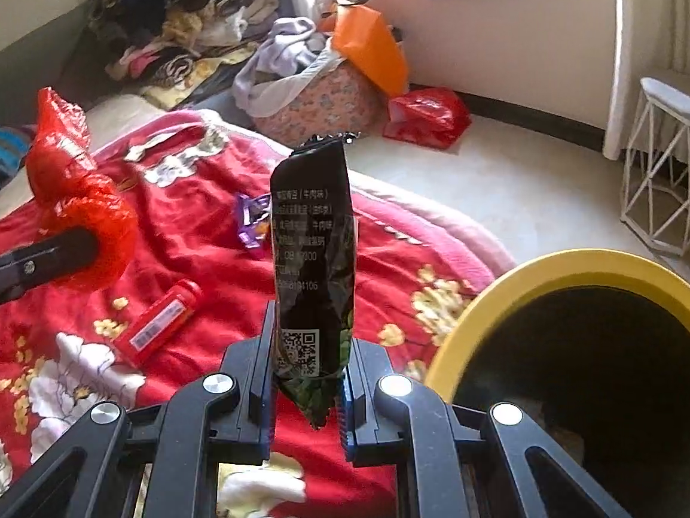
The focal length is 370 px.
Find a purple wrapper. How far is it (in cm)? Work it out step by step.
Position in the image: (252, 220)
Opposite edges: (253, 197), (253, 249)
Apparent span = 249 - 197 = 52 px
Real span: about 5.2 cm
Distance = focal length * real span / apparent span = 370 * 5.2 / 52 = 37.0 cm
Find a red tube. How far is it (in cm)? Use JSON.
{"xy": [162, 324], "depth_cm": 28.7}
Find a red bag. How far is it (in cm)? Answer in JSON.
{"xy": [429, 118], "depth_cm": 137.0}
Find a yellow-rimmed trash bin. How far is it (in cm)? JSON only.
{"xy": [590, 369], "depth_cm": 22.3}
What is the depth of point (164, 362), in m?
0.274
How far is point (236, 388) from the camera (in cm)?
7.8
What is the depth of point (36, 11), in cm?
155.3
